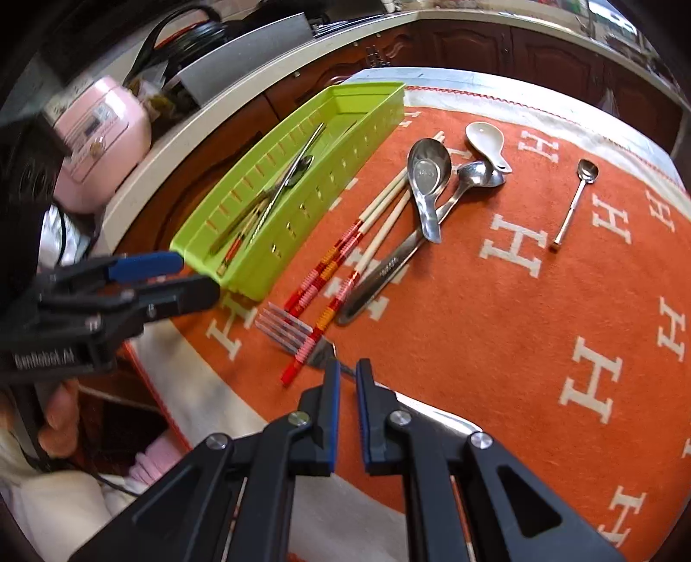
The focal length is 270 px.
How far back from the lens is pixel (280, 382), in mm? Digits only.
169
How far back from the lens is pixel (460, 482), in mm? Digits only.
62
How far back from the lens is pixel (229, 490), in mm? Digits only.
56
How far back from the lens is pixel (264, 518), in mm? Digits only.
41
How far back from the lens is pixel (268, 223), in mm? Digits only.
173
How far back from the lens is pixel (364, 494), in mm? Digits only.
122
